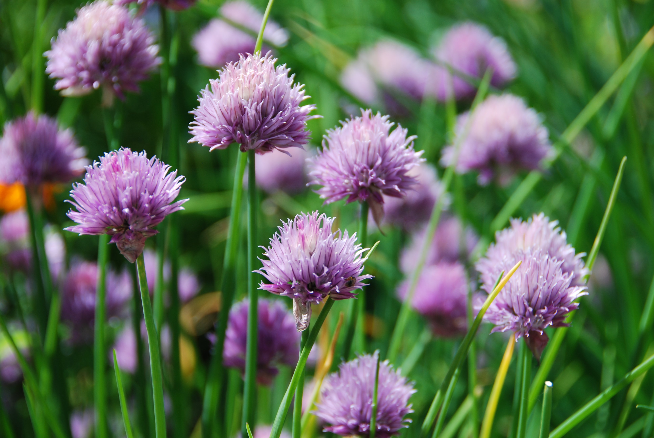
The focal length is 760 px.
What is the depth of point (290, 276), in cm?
19.1
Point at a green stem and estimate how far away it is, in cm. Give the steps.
Pixel: (251, 300)
Edges: (243, 434), (253, 149)
Span in the image = √((253 − 243)² + (434 − 149)²) = 285 px
True span ≈ 8.2 cm
Depth = focal length × true span / span in the image = 760 × 8.2 / 285 = 21.9 cm
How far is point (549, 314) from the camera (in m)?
0.205
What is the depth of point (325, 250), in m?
0.190
